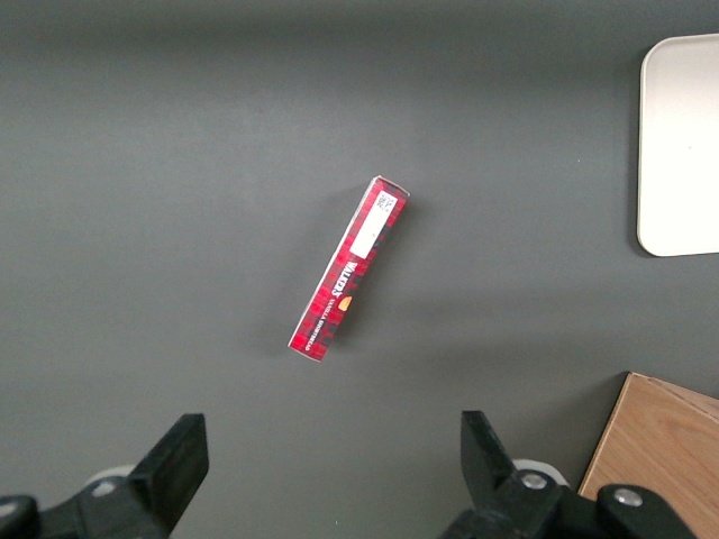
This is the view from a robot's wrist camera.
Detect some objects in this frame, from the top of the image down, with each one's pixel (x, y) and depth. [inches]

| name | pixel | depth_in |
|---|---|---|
| white plastic tray | [679, 204] | 21.9 |
| red plaid box | [381, 204] | 18.3 |
| wooden block | [661, 437] | 19.9 |

